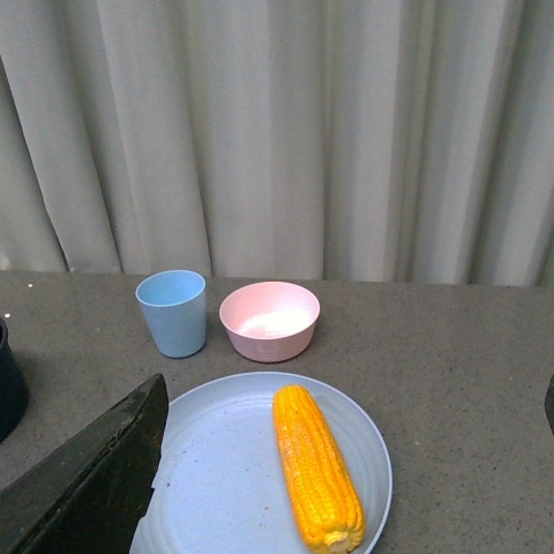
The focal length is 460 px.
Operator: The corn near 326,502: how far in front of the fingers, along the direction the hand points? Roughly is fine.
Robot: Around 13 centimeters forward.
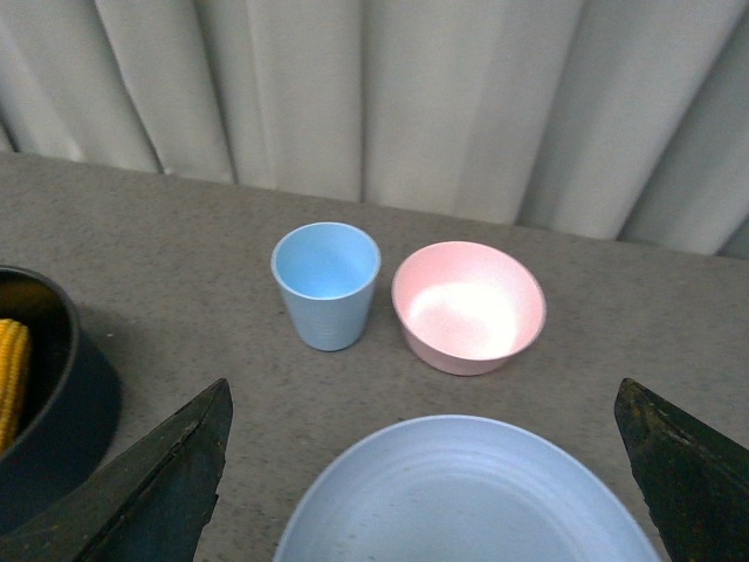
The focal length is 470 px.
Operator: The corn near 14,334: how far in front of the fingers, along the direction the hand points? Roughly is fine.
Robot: Around 20 centimeters forward.
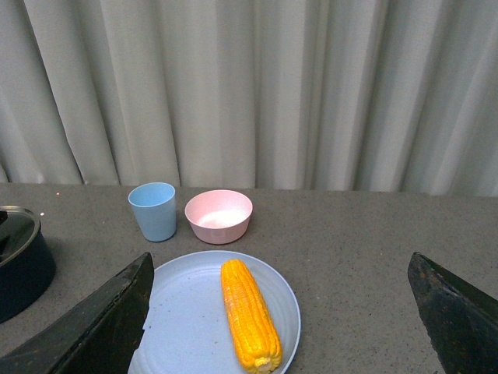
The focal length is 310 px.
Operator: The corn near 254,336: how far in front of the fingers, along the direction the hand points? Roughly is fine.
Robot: Around 13 centimeters forward.
